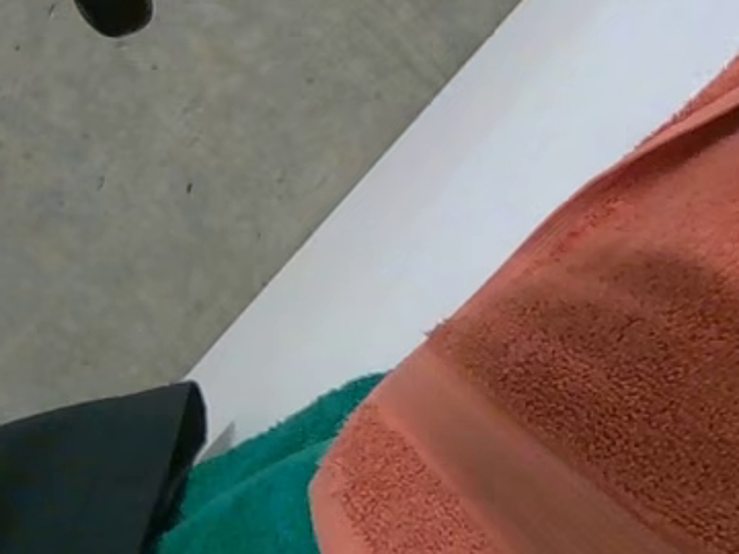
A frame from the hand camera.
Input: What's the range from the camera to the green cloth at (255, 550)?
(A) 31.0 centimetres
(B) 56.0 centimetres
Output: (A) 31.0 centimetres
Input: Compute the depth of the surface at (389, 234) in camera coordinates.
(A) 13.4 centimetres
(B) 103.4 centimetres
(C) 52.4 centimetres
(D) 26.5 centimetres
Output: (C) 52.4 centimetres
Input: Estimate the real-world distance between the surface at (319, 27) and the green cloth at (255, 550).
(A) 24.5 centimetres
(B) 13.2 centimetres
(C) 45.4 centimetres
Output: (C) 45.4 centimetres
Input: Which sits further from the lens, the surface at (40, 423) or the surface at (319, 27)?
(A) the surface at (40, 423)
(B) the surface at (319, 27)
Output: (B) the surface at (319, 27)
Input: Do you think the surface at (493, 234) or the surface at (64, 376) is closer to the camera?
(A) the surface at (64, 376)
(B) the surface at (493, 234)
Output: (B) the surface at (493, 234)
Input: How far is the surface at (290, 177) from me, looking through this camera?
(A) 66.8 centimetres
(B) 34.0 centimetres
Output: (A) 66.8 centimetres
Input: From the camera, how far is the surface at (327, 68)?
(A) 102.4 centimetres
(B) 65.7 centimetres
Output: (B) 65.7 centimetres
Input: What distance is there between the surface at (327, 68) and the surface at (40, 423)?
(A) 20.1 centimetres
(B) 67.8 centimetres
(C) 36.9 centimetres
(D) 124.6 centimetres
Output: (C) 36.9 centimetres
